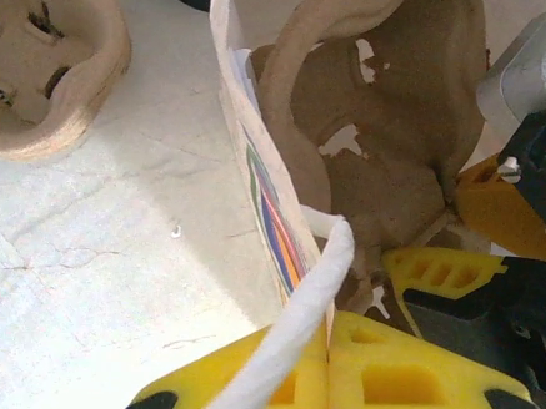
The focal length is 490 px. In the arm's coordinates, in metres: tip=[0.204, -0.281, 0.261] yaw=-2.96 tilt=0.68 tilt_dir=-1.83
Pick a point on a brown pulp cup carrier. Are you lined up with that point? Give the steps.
Brown pulp cup carrier: pixel (394, 90)
Where the gripper would land if it went straight down: (202, 261)
Offset right in the image ~ 0.062 m
Offset up in the image ~ 0.079 m
Image right, in the arm's axes = (cos(yaw), sin(yaw)) = (cos(-2.96), sin(-2.96)) = (-0.984, -0.181)
Image up, in the arm's axes = (-sin(yaw), cos(yaw)) = (0.181, -0.984)
Move = offset right * image right + offset up * image up = 0.062 * (-0.984, -0.181) + 0.079 * (0.181, -0.984) = (-0.047, -0.089) m
Target = tip + move = (0.204, -0.281) + (-0.047, -0.089) = (0.157, -0.370) m
Length of the move = sqrt((-0.047)**2 + (-0.089)**2) = 0.101 m
Lined up (within 0.02 m)? 0.101 >= 0.02, so no
